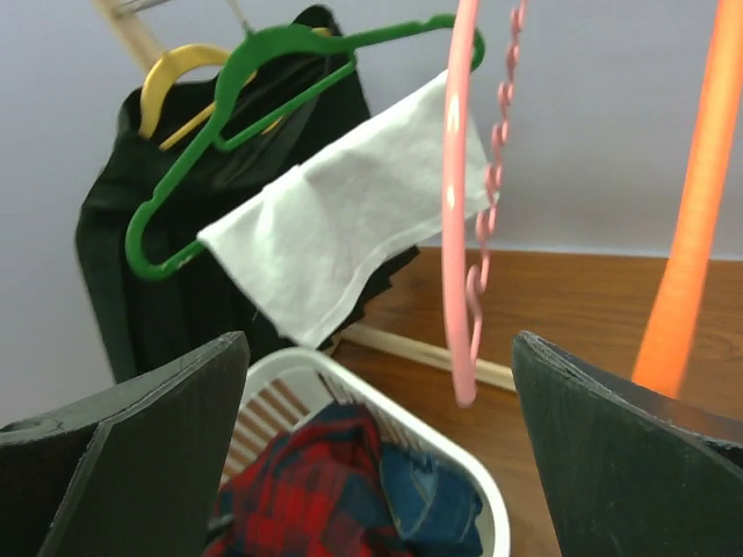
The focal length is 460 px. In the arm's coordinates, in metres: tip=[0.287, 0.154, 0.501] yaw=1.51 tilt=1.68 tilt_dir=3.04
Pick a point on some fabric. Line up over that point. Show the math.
Fabric: pixel (434, 501)
Where the gripper would land: below the image
Error right in the image ~ -0.062 m
Error up in the image ~ 0.062 m
Image right, in the arm's axes = (cos(yaw), sin(yaw)) = (cos(1.51), sin(1.51)) = (0.061, 0.998)
Image up, in the arm's axes = (-sin(yaw), cos(yaw)) = (-0.998, 0.061)
Move = error right * image right + error up * image up = -0.062 * (0.061, 0.998) + 0.062 * (-0.998, 0.061) = (-0.066, -0.058) m
Goal = tip + move = (0.287, 0.154) + (-0.066, -0.058) = (0.221, 0.096) m
Distance to move = sqrt((-0.066)**2 + (-0.058)**2) = 0.088 m
Already lined up (within 0.02 m)? 0.088 >= 0.02, so no
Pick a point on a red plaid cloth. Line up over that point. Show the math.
Red plaid cloth: pixel (310, 498)
Where the gripper would land: below the image
Error right in the image ~ -0.194 m
Error up in the image ~ 0.087 m
Image right, in the arm's axes = (cos(yaw), sin(yaw)) = (cos(1.51), sin(1.51)) = (0.061, 0.998)
Image up, in the arm's axes = (-sin(yaw), cos(yaw)) = (-0.998, 0.061)
Move = error right * image right + error up * image up = -0.194 * (0.061, 0.998) + 0.087 * (-0.998, 0.061) = (-0.099, -0.188) m
Goal = tip + move = (0.287, 0.154) + (-0.099, -0.188) = (0.188, -0.034) m
Distance to move = sqrt((-0.099)**2 + (-0.188)**2) = 0.212 m
Already lined up (within 0.02 m)? 0.212 >= 0.02, so no
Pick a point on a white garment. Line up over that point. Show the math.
White garment: pixel (300, 246)
Where the gripper would land: below the image
Error right in the image ~ -0.141 m
Error up in the image ~ 0.274 m
Image right, in the arm's axes = (cos(yaw), sin(yaw)) = (cos(1.51), sin(1.51)) = (0.061, 0.998)
Image up, in the arm's axes = (-sin(yaw), cos(yaw)) = (-0.998, 0.061)
Move = error right * image right + error up * image up = -0.141 * (0.061, 0.998) + 0.274 * (-0.998, 0.061) = (-0.282, -0.124) m
Goal = tip + move = (0.287, 0.154) + (-0.282, -0.124) = (0.005, 0.030) m
Distance to move = sqrt((-0.282)**2 + (-0.124)**2) = 0.308 m
Already lined up (within 0.02 m)? 0.308 >= 0.02, so no
